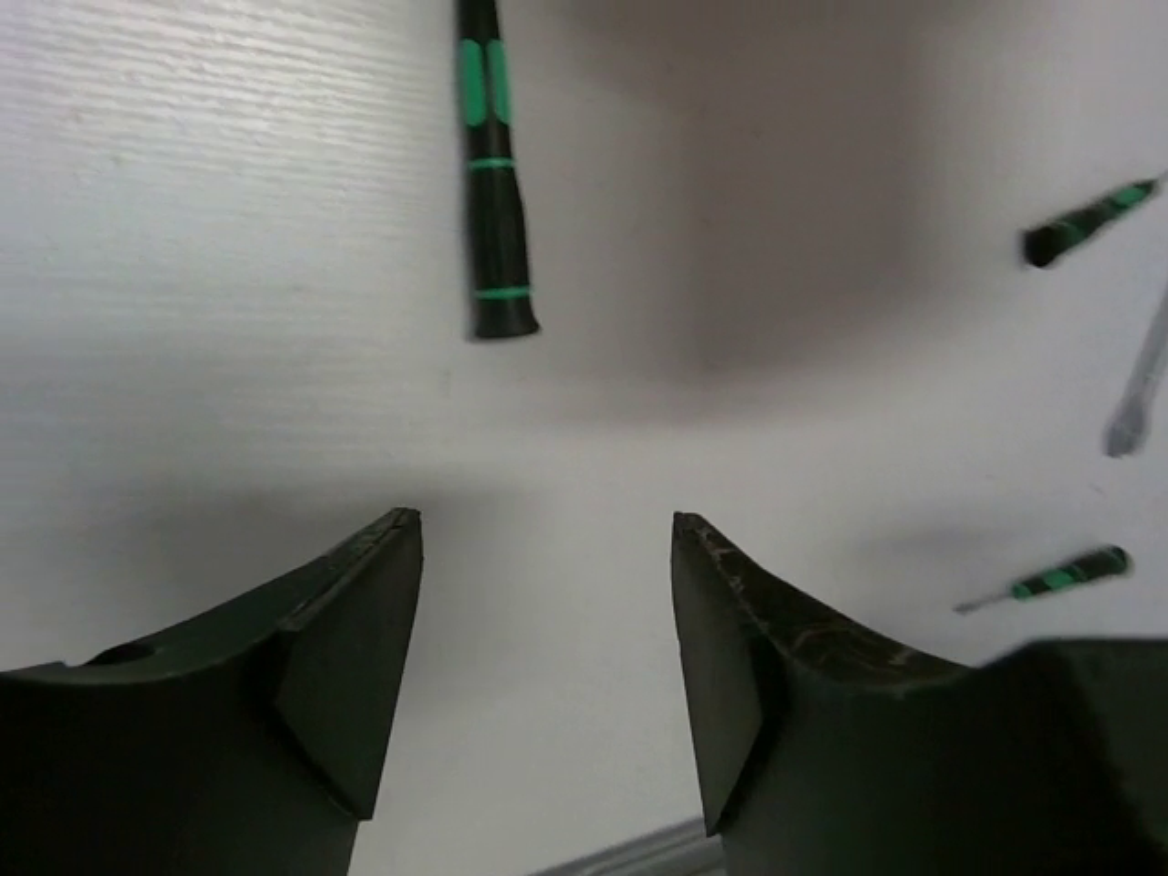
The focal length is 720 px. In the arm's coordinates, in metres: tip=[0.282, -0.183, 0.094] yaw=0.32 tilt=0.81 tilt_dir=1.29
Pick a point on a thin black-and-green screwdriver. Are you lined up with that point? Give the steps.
Thin black-and-green screwdriver: at (490, 165)
Where the gripper would land, going straight down: (417, 443)
Gap right in the picture: about 0.020 m
Gap up in the picture: about 0.080 m
Picture right, in the arm's axes = (cos(yaw), sin(yaw)) = (cos(0.32), sin(0.32)) = (0.949, 0.315)
Picture up, in the arm's axes = (-sin(yaw), cos(yaw)) = (-0.315, 0.949)
Move = gap right * picture right + gap up * picture up = 0.020 * (0.949, 0.315) + 0.080 * (-0.315, 0.949) = (-0.006, 0.082) m
Target = tip + move = (0.282, -0.183) + (-0.006, 0.082) = (0.276, -0.101) m
Distance to move = sqrt((-0.006)^2 + 0.082^2) = 0.082 m
Lined up (within 0.02 m)? 0.082 >= 0.02, so no
